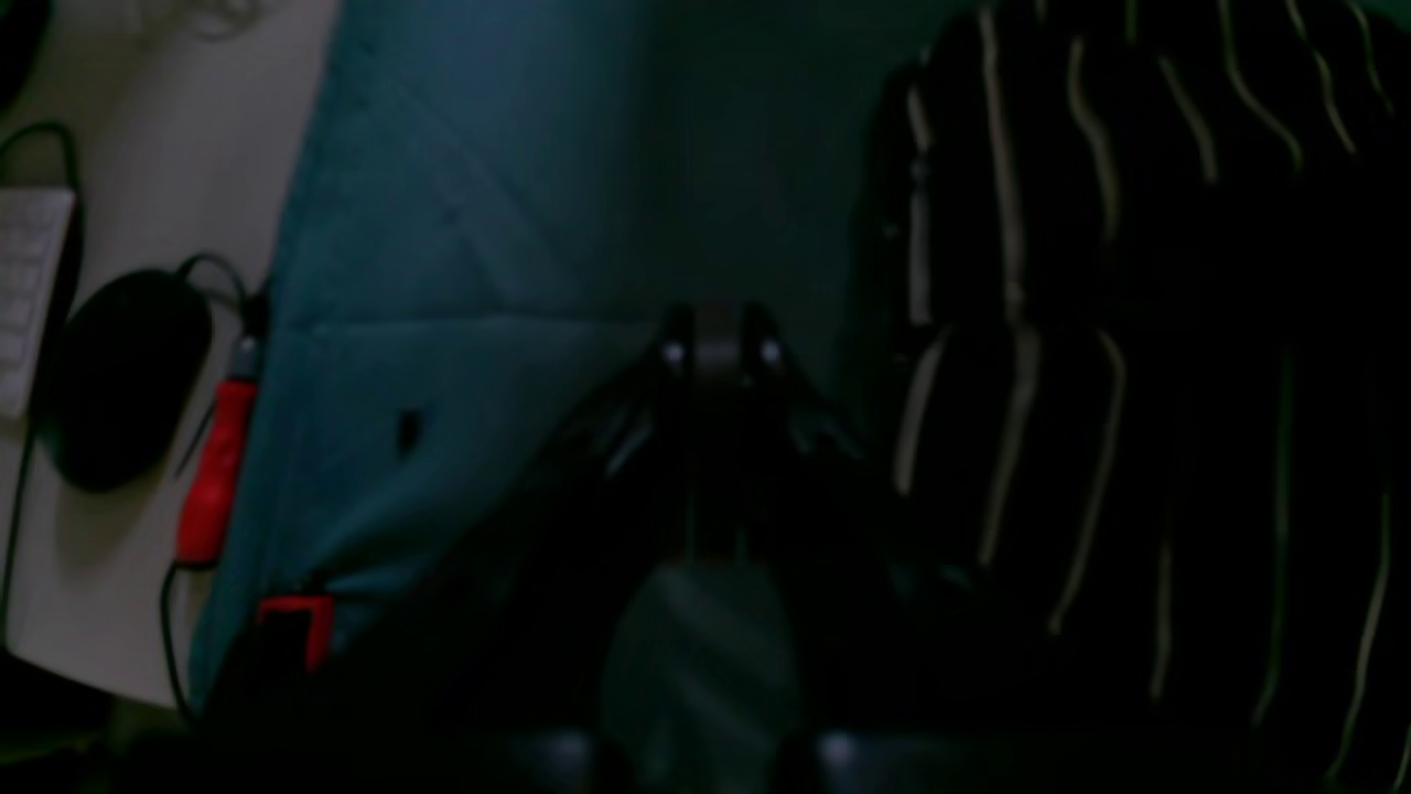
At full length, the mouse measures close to 0.105 m.
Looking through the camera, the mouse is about 0.262 m away.
